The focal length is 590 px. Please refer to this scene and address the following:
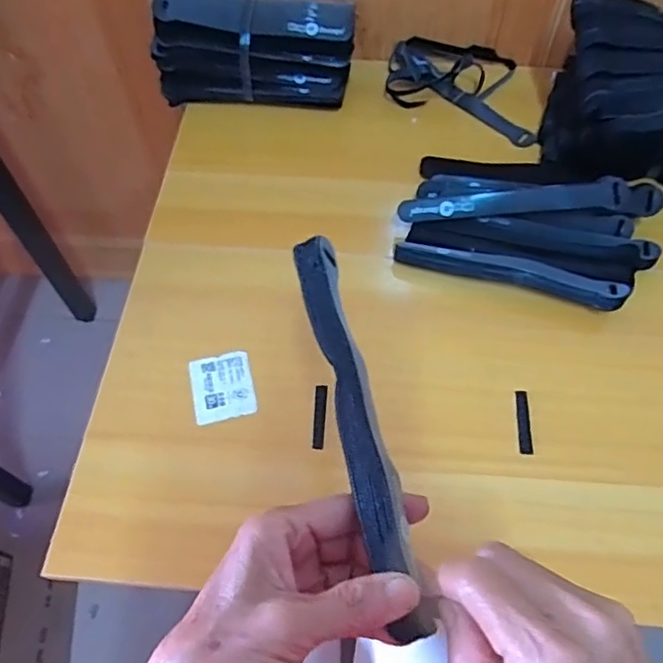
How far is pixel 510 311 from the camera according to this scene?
1.735ft

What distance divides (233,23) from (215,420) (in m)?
0.407

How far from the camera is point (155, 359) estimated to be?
0.493 meters

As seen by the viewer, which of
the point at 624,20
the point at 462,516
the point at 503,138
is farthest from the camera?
the point at 503,138

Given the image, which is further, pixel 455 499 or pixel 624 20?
pixel 624 20

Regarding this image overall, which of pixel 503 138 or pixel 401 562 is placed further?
pixel 503 138

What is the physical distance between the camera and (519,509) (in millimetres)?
429

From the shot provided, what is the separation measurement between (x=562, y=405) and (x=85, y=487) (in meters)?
0.378

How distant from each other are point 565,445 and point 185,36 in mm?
538

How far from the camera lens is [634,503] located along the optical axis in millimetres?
437

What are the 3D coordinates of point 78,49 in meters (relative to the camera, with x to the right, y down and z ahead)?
(-0.313, -0.349, 0.731)

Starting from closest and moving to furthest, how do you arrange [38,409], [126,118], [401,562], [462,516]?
[401,562] → [462,516] → [126,118] → [38,409]

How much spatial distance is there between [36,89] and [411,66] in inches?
19.42

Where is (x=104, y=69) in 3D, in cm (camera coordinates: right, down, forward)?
(-28.9, -33.4, 75.1)

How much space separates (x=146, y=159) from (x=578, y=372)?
2.233 ft

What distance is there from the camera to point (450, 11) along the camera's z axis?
66.5 cm

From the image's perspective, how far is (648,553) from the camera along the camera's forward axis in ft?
1.370

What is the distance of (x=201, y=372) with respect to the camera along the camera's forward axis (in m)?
0.493

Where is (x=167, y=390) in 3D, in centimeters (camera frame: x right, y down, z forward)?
(-13.4, 4.8, 48.0)

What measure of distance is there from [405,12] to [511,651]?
2.189ft

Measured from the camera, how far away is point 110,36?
28.13 inches

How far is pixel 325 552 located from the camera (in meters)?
0.275

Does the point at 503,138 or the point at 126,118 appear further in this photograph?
the point at 126,118
